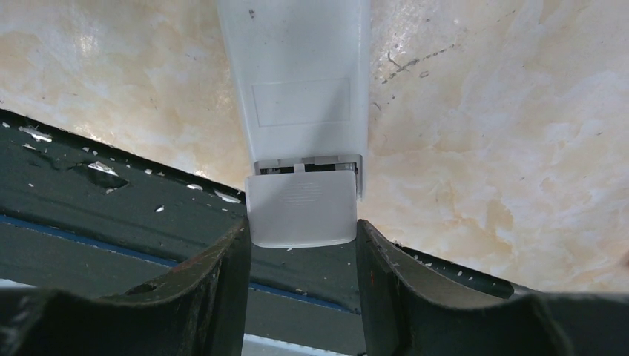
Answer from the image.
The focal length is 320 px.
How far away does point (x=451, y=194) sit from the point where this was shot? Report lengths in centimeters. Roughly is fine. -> Roughly 18 cm from the viewpoint.
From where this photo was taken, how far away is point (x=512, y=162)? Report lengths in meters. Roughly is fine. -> The depth is 0.17 m.
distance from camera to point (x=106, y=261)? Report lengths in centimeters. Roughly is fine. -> Maybe 19 cm.
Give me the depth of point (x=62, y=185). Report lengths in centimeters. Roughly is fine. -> Point (x=62, y=185) sits about 17 cm away.
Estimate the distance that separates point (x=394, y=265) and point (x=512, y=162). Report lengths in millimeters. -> I'd say 116 mm.
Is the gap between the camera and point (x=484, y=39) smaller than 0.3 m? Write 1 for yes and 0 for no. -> 1
